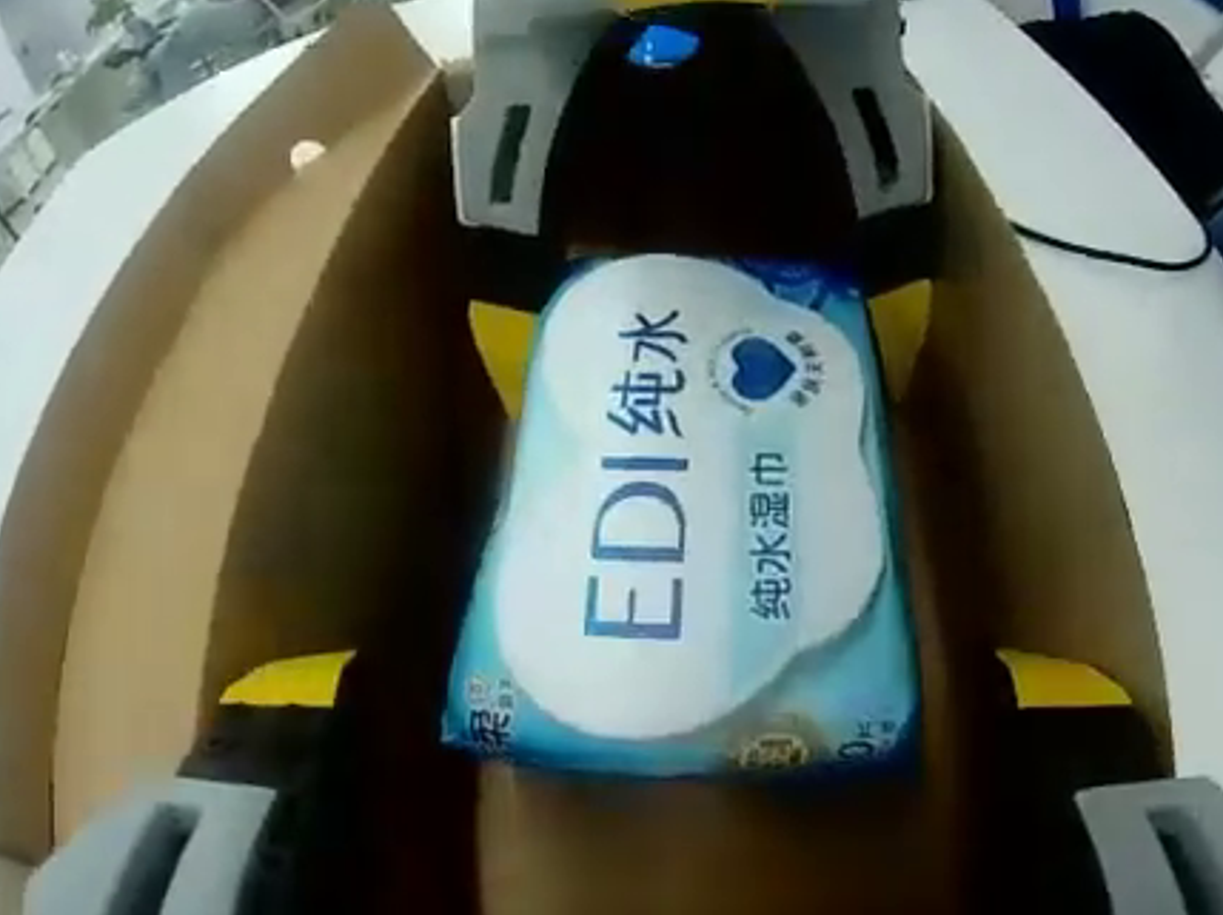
Query: I'd like the distance from the camera to the brown cardboard shoe box. Report lengths in m. Digits only.
Result: 0.101
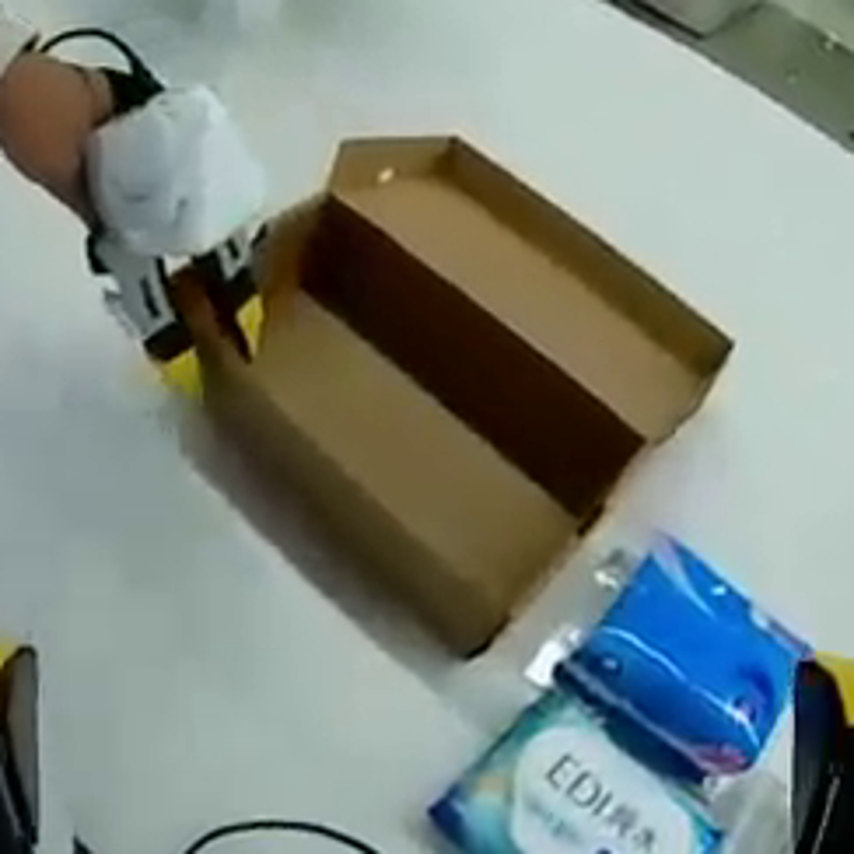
Query: I'd like the distance from the camera to the plain brown cardboard shoe box. Report lengths in m. Digits only.
Result: 0.507
